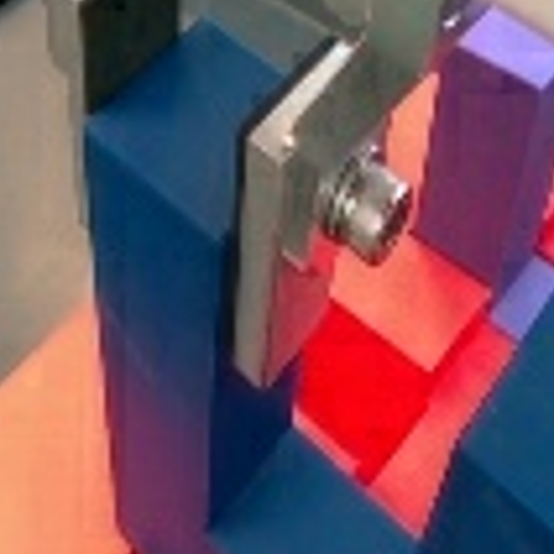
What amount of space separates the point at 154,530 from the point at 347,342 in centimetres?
10.0

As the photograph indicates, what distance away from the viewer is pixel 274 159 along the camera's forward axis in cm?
11.5

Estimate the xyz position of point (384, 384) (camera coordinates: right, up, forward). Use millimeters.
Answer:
(33, -26, 266)

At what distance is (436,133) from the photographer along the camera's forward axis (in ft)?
0.855

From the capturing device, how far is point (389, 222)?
0.390 ft

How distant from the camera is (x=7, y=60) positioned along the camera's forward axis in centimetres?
43.0

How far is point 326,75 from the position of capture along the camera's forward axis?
0.394 ft

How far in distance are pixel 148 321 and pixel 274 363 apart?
0.082 feet

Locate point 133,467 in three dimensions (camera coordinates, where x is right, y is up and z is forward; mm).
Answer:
(-32, -32, 181)

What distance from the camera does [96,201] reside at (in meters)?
0.144

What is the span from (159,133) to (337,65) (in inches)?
1.30

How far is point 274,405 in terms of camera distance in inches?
6.92

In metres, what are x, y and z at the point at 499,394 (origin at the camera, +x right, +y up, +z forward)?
(0.030, -0.012, 0.117)

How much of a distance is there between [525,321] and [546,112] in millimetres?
56

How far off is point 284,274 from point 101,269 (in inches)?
1.63

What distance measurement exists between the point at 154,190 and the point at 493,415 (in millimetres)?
57

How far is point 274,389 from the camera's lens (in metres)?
0.172

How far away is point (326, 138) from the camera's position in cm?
11.7
